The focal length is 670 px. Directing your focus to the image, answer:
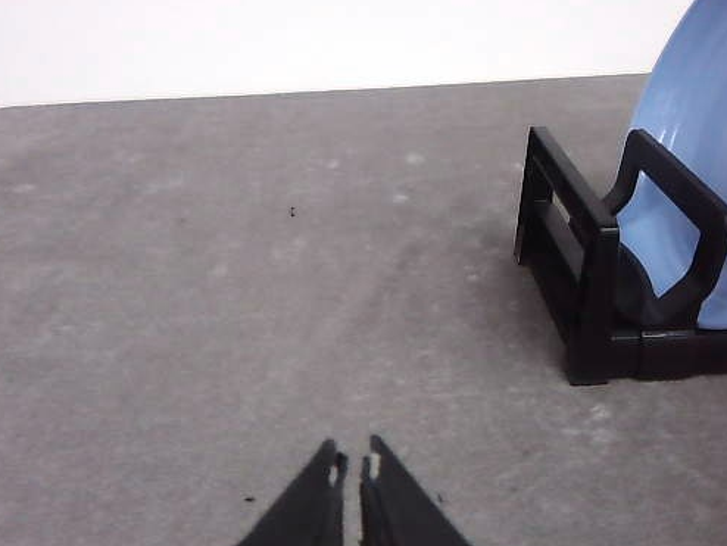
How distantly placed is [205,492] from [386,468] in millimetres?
166

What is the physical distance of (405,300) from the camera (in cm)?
37.0

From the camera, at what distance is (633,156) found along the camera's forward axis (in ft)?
1.19

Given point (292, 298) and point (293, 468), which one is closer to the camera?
point (293, 468)

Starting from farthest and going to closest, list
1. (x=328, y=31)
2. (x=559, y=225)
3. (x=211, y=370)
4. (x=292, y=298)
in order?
1. (x=328, y=31)
2. (x=292, y=298)
3. (x=559, y=225)
4. (x=211, y=370)

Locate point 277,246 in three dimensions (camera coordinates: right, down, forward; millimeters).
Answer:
(-55, -17, 429)

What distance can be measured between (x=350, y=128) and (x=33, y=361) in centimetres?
36.5

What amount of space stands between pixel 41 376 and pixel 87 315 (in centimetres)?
5.1

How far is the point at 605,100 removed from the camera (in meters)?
0.65

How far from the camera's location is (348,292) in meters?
0.38

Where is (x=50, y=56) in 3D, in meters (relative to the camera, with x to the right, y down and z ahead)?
(-0.319, -0.221, 0.691)

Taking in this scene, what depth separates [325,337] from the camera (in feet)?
1.12

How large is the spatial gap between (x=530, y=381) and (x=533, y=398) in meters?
0.01

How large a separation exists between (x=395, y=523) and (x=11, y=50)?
745 mm

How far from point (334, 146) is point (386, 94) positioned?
0.15m

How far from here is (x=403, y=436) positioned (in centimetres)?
28.1

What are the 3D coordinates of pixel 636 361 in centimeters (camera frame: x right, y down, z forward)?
(12.3, 4.0, 30.4)

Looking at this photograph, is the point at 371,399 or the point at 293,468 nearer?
the point at 293,468

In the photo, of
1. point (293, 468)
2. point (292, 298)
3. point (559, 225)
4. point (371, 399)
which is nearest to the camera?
point (293, 468)

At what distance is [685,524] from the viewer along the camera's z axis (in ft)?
0.79

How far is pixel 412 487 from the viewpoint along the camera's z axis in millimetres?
103

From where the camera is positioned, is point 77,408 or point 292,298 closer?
point 77,408

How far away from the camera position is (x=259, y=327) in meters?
0.35
